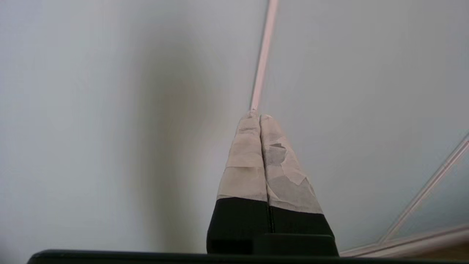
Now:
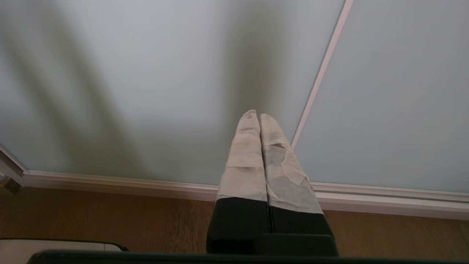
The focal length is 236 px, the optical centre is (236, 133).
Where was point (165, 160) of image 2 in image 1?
out of view
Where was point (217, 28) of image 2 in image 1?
[147, 218]
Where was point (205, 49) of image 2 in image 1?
[138, 232]
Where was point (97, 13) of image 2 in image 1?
[25, 235]
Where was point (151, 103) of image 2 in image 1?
out of view
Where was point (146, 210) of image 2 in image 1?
out of view
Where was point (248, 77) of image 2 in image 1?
[180, 239]
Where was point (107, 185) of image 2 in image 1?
out of view
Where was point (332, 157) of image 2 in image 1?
out of view
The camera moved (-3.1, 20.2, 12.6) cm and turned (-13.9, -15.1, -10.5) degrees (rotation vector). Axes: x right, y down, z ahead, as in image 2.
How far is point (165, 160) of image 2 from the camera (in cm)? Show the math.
In image 1: out of view, so can't triangulate
Estimated depth ≈ 71.6 cm
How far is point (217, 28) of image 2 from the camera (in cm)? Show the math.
In image 1: (147, 218)
Lens distortion: small
Corrected for the turn = (147, 218) rotated by (13.9, 15.1, 10.5) degrees = (208, 144)
Parallax in y = 144 − 28 = 116 px
Pixels from centre = 144 − 133 = 11 px
Depth = (focal length × move down − pixels from centre × move ahead) / parallax = (236 × 20.2 − 11 × 12.6) / 116 = (4767.2 − 138.6) / 116 = 4628.6 / 116 = 39.9 cm
